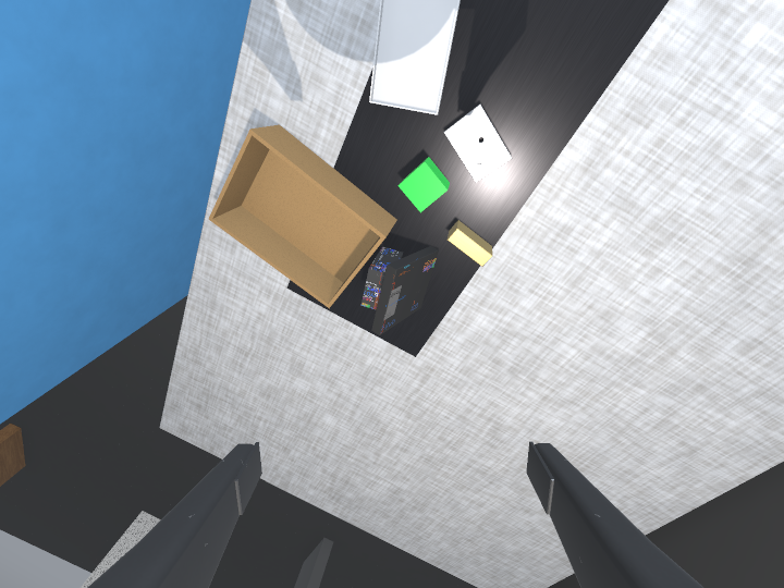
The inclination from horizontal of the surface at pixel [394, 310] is 66°.
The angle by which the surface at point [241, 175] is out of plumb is 0°.
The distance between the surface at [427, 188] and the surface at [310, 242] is 0.195m.
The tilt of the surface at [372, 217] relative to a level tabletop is 90°.
